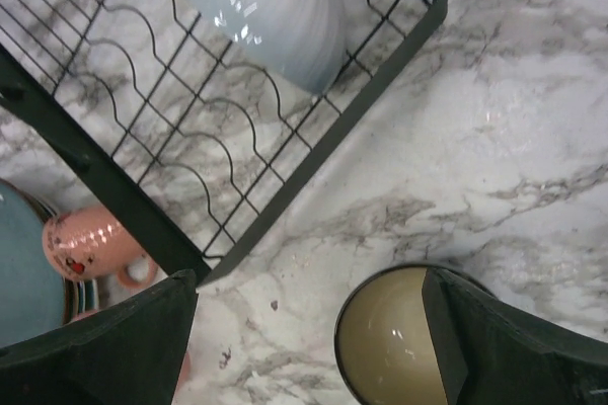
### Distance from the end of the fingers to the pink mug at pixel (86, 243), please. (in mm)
283

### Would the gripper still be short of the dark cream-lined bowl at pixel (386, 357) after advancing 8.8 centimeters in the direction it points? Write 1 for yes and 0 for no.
0

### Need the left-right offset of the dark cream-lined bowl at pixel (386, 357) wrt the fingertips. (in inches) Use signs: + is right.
+2.0

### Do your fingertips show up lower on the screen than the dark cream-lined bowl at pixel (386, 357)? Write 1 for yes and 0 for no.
0

